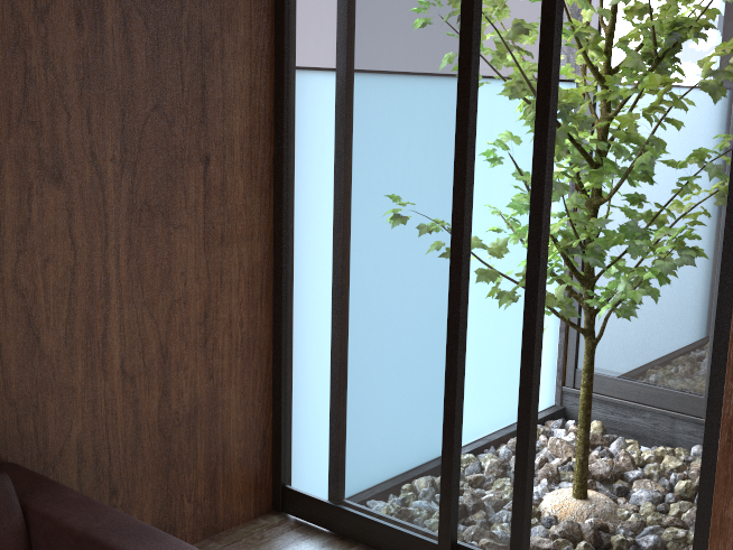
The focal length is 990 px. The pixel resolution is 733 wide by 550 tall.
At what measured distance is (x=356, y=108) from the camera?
3.04 metres

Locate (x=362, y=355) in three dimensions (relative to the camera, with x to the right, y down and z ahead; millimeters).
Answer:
(-12, 257, 3158)

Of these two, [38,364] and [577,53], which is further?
[577,53]

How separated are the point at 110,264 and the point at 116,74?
53cm

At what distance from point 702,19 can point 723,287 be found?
5.55 ft

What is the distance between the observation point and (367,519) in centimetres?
323

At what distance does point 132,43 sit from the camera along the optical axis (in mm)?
2802

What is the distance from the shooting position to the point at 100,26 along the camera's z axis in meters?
2.72

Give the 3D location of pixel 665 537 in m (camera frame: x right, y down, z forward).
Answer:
(1.11, 0.97, 3.64)

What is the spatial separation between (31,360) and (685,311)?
307 cm

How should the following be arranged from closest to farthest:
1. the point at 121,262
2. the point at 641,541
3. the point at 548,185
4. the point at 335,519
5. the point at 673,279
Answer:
the point at 548,185
the point at 121,262
the point at 335,519
the point at 641,541
the point at 673,279

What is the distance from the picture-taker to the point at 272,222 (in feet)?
10.9

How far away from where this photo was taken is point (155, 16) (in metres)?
2.85

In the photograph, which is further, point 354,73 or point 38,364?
point 354,73

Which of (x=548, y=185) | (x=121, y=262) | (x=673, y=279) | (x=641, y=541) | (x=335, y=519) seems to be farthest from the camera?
(x=673, y=279)

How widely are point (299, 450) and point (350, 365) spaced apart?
1.35 ft

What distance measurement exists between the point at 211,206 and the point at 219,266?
0.64 ft

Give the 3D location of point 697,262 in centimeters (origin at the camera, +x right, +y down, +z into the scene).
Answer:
(152, -6, 454)

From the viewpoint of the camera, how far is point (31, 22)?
256 centimetres

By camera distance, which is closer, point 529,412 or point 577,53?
point 529,412

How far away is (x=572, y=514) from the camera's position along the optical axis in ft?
12.5

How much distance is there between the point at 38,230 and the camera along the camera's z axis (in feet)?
8.72

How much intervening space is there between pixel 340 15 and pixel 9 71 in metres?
1.00
